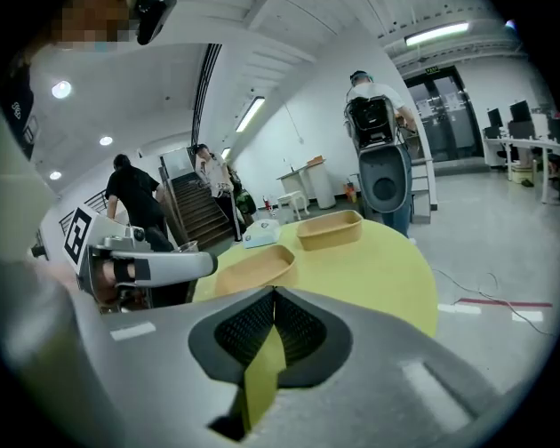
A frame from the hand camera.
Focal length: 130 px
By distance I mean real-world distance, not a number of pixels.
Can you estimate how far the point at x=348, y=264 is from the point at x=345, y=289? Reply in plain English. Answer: distance from the point at x=345, y=289 to the point at x=348, y=264 is roughly 0.06 metres
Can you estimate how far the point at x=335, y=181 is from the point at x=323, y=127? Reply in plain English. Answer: distance from the point at x=323, y=127 to the point at x=335, y=181 is roughly 0.96 metres
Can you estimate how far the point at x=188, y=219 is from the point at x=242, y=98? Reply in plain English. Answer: distance from the point at x=242, y=98 to the point at x=188, y=219 is roughly 2.98 metres
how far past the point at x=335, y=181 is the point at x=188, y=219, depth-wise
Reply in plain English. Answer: Along the optical axis, the point at x=188, y=219 is offset behind the point at x=335, y=181 by 0.70 metres.
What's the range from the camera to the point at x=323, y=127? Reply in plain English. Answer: The photo places the point at x=323, y=127 at a depth of 1.91 metres.
